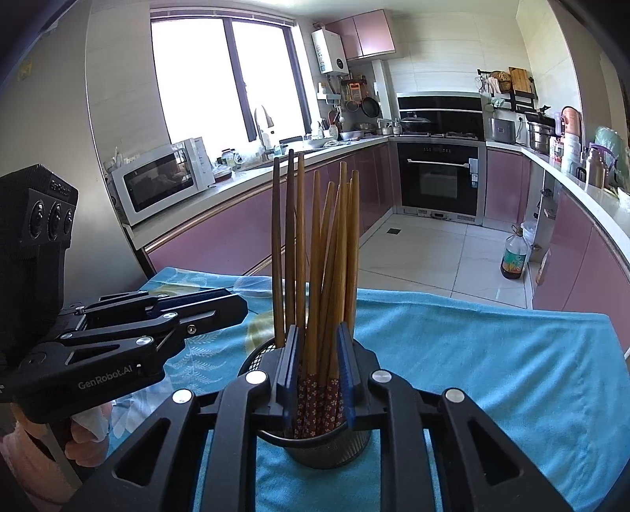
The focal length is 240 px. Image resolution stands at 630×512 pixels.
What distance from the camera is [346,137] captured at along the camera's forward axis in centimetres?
196.4

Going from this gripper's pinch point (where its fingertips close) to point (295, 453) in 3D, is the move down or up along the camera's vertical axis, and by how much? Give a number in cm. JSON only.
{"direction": "down", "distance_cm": 11.0}

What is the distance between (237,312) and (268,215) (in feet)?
3.22

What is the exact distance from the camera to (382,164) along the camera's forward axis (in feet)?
6.43

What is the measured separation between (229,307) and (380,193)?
2123 mm

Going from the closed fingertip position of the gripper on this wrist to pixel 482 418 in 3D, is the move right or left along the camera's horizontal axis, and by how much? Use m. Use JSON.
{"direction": "right", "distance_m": 0.050}

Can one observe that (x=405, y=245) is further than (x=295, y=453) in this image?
Yes

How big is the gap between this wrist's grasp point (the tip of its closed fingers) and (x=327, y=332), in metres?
0.03

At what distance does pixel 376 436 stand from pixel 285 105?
2416 mm

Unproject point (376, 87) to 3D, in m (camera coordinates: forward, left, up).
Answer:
(2.060, -0.675, 2.076)

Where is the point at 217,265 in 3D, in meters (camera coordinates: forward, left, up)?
(0.892, 0.389, 0.028)

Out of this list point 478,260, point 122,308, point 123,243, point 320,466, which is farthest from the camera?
point 478,260

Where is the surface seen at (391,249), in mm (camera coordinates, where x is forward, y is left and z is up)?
(1820, -584, 183)

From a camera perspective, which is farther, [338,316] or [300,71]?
[300,71]

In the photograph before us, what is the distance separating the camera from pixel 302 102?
1961 mm

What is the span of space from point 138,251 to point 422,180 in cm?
223.1

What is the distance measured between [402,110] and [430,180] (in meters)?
0.89

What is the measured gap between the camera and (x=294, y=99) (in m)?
1.92

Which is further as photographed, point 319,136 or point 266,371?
point 319,136

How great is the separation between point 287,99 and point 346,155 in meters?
1.05

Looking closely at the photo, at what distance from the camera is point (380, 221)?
2.15 m

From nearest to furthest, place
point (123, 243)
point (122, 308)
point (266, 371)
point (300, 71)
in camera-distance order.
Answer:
point (266, 371)
point (122, 308)
point (123, 243)
point (300, 71)

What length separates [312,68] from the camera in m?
1.73

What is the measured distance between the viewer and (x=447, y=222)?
6.602 feet

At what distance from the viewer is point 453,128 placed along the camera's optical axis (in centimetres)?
178.0

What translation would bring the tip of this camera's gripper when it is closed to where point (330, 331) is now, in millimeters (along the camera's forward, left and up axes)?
(24, -8, -2)

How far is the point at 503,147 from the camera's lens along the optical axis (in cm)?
131.5
